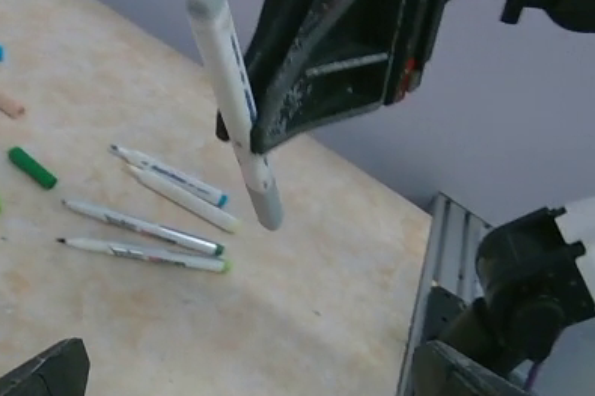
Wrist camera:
the tan cap located at (3, 106) ahead of fingertips along the tool axis (cm):
34.1
required lateral move for the tan cap located at (3, 106):
left
